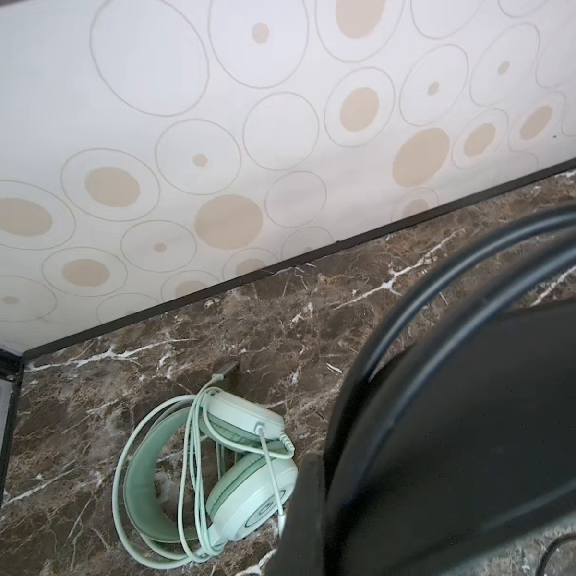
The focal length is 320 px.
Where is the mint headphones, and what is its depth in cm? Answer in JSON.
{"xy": [250, 493], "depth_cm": 32.5}
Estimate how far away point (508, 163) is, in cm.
63.0
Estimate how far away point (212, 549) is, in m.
0.34
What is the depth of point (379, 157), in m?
0.51
